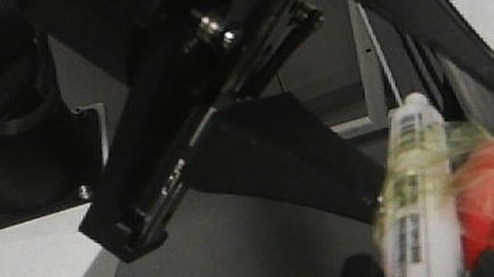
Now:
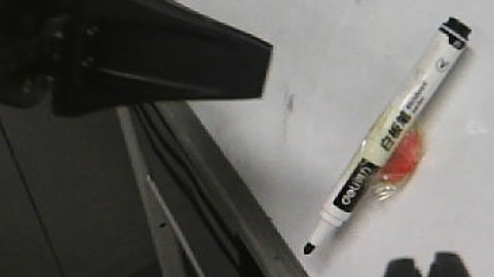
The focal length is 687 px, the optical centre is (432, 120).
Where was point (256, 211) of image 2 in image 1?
hidden
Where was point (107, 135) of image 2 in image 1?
out of view
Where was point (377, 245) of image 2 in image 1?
out of view
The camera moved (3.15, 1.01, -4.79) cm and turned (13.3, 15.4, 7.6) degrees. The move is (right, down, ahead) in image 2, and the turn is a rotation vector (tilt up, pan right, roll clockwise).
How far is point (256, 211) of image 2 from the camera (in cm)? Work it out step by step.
Match in image 1: hidden, so can't triangulate
Depth ≈ 40.6 cm
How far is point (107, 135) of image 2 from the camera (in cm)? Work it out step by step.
Match in image 1: out of view, so can't triangulate
Depth ≈ 107.5 cm
